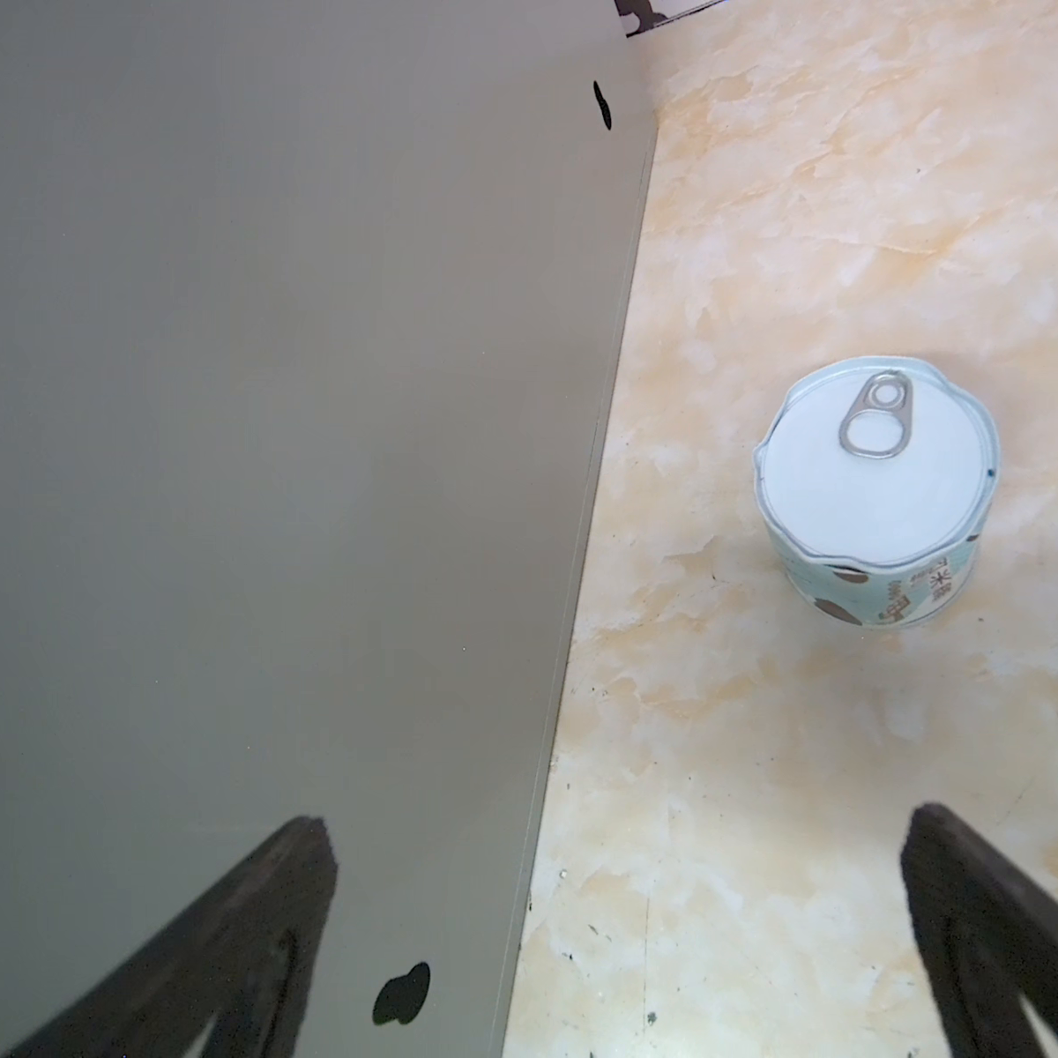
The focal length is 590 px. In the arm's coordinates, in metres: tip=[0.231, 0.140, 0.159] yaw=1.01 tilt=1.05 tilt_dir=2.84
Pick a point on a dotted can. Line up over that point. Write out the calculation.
Dotted can: pixel (878, 486)
Spot straight below the gripper: (781, 855)
Offset right in the picture: about 0.057 m
Offset up in the picture: about 0.096 m
Picture right, in the arm's axes = (cos(yaw), sin(yaw)) = (cos(1.01), sin(1.01)) = (0.532, 0.847)
Picture up, in the arm's axes = (-sin(yaw), cos(yaw)) = (-0.847, 0.532)
Move = offset right * picture right + offset up * picture up = 0.057 * (0.532, 0.847) + 0.096 * (-0.847, 0.532) = (-0.051, 0.099) m
Goal = tip + move = (0.231, 0.140) + (-0.051, 0.099) = (0.180, 0.239) m
Length of the move = sqrt((-0.051)^2 + 0.099^2) = 0.111 m
Lined up already (within 0.02 m)? 0.111 >= 0.02, so no
